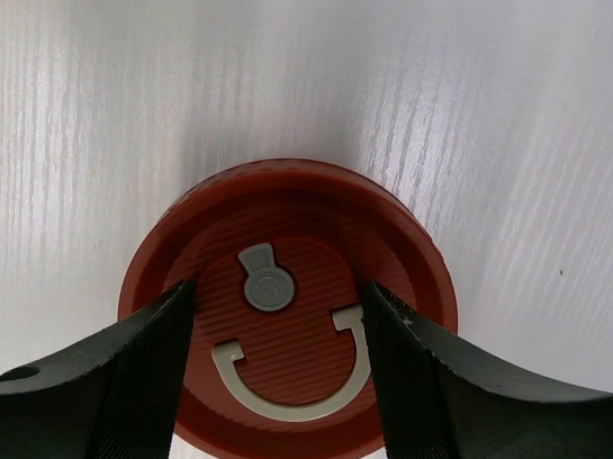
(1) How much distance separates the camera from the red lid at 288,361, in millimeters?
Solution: 149
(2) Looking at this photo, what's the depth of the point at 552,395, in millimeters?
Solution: 63
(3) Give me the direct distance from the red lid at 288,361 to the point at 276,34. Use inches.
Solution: 4.2
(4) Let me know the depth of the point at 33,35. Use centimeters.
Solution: 13.3
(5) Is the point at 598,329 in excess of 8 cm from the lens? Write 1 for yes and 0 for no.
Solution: 1
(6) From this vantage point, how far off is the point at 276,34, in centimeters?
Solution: 13.6
